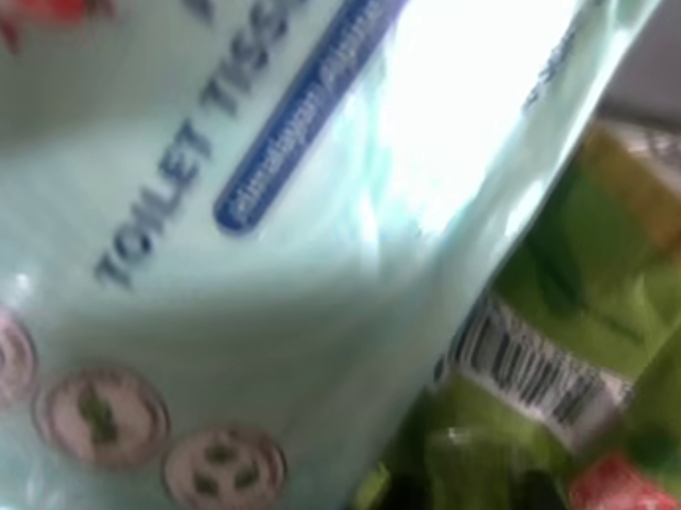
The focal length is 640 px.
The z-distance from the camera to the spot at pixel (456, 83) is 7.9 cm.
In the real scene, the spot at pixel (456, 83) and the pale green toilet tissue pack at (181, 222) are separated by 3.7 cm, point to point.
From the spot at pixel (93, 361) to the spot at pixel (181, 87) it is 3.6 cm.
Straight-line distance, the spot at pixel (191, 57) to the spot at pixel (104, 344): 3.6 cm.
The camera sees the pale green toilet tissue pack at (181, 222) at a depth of 8.1 cm.
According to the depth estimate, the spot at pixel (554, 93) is 7.9 cm from the camera.
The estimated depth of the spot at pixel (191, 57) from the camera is 7.7 cm.
